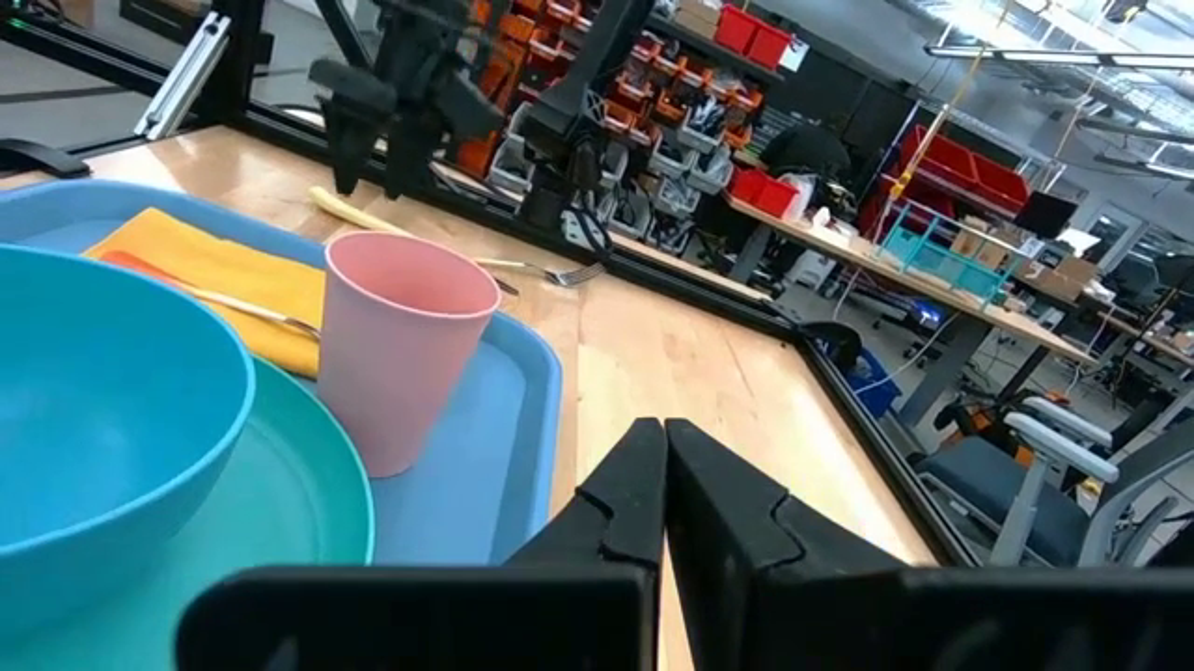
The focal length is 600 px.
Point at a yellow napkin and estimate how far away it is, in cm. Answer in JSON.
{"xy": [221, 267], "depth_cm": 39.7}
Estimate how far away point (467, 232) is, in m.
0.663
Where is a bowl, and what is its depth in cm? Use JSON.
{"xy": [125, 364], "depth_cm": 24.9}
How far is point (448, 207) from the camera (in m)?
0.693
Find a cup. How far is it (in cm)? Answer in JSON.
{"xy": [403, 323], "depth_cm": 25.0}
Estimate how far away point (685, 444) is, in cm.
9.0
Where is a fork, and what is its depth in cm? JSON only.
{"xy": [566, 278], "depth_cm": 65.2}
